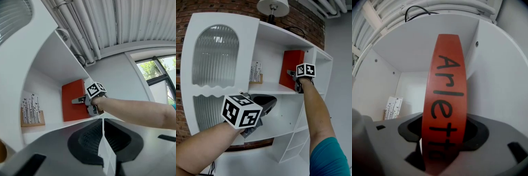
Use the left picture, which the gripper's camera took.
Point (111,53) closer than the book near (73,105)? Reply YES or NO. NO
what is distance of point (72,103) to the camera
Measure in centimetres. approx. 38.3 cm
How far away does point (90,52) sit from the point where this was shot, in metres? approx. 1.231 m
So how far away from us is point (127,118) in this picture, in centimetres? approx. 18.9 cm
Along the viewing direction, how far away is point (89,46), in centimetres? approx. 120.7 cm
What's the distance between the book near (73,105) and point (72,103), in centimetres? approx. 1.8 cm
